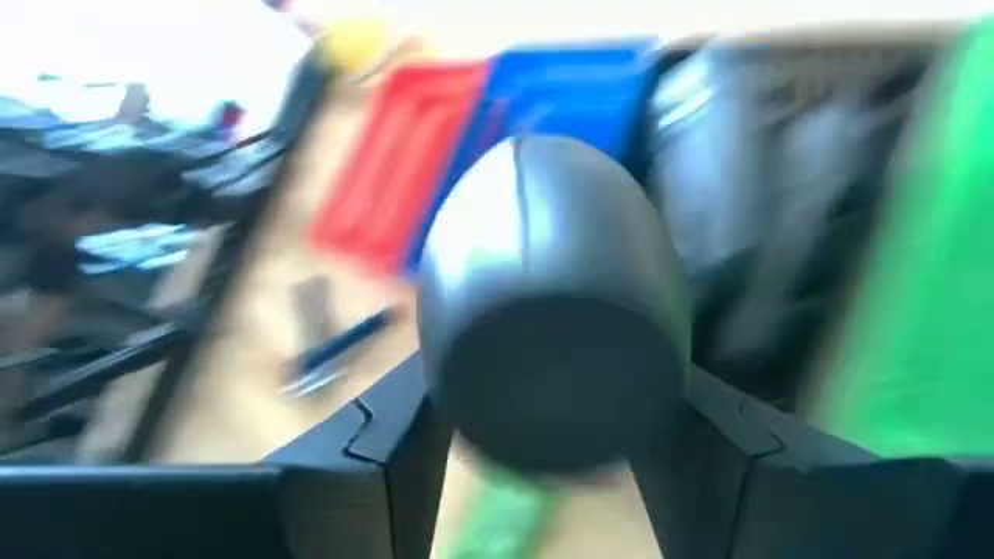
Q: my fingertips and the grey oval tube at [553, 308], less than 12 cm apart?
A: yes
